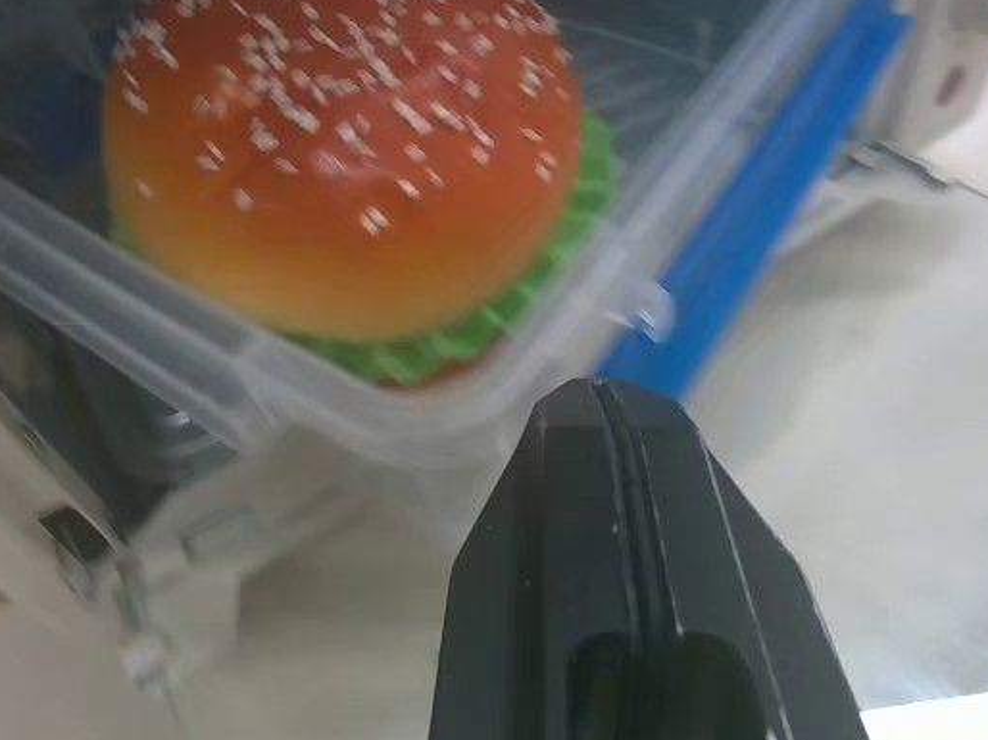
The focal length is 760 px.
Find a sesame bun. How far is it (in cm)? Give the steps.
Pixel: (345, 106)
Edges: (138, 17), (550, 235)
Apparent span = √((550 − 138)² + (235 − 17)²) = 466 px
Physical span ≈ 8.9 cm
Depth = focal length × physical span ÷ apparent span = 760 × 8.9 ÷ 466 = 14.5 cm
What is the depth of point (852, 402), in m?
0.219
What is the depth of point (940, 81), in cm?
24.7
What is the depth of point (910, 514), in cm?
19.3
